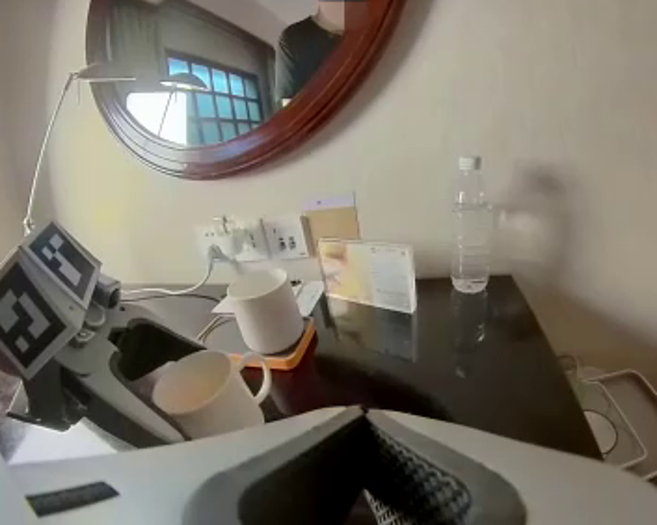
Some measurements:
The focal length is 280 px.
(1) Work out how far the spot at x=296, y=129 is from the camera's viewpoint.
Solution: Along the camera's viewing axis, the spot at x=296, y=129 is 17.9 in out.
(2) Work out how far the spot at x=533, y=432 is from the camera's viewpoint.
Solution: Along the camera's viewing axis, the spot at x=533, y=432 is 7.8 in out.
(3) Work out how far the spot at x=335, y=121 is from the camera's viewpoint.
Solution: Along the camera's viewing axis, the spot at x=335, y=121 is 17.9 in out.
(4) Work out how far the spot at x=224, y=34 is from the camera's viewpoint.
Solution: Along the camera's viewing axis, the spot at x=224, y=34 is 17.2 in out.
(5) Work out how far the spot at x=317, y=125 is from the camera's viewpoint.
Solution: Along the camera's viewing axis, the spot at x=317, y=125 is 17.6 in out.
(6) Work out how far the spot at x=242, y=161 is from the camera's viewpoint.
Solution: Along the camera's viewing axis, the spot at x=242, y=161 is 20.1 in out.
